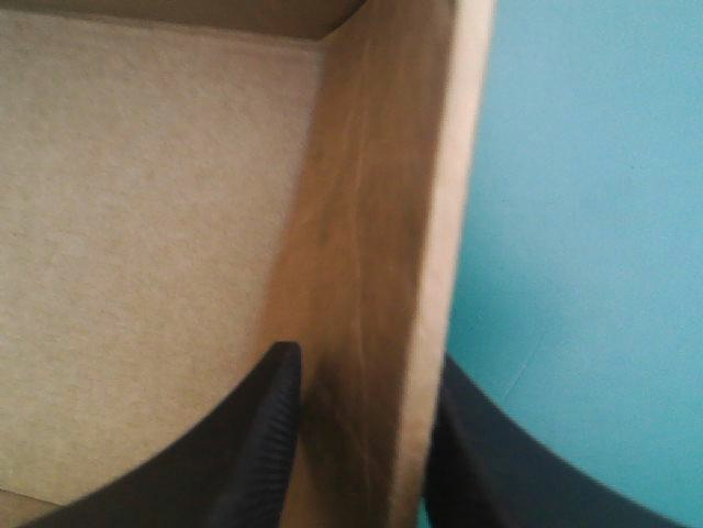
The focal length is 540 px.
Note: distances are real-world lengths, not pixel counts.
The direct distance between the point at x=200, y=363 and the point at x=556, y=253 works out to 12.6 cm.
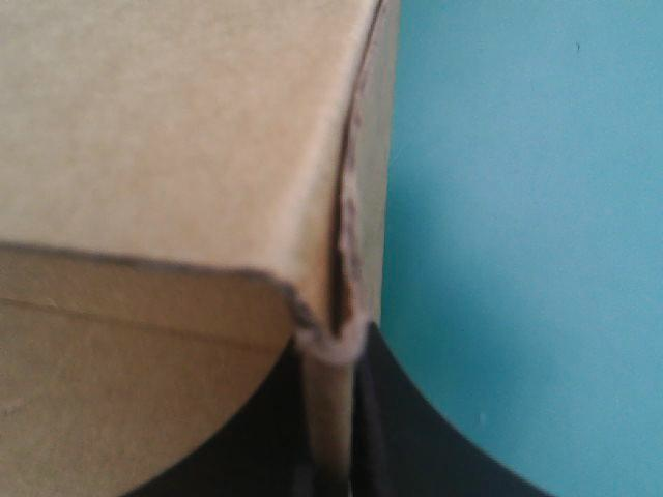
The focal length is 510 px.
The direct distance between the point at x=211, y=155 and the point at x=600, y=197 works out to 19.2 cm.
